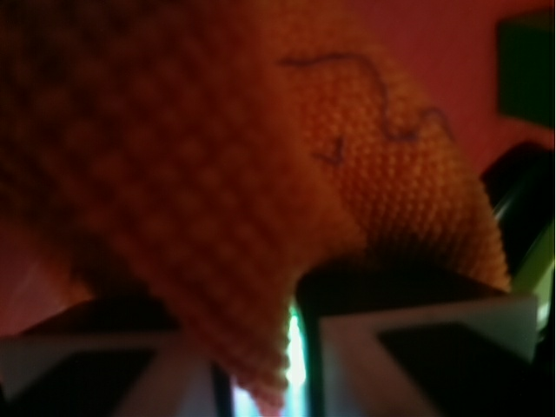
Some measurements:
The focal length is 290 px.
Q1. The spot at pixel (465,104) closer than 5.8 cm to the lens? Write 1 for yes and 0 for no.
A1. 0

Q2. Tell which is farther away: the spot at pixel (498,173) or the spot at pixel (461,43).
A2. The spot at pixel (498,173).

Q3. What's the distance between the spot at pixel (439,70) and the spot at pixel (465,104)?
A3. Approximately 1.5 cm.

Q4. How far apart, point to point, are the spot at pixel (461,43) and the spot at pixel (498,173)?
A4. Approximately 5.1 cm.

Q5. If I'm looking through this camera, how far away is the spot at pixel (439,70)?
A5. Approximately 7.3 cm.

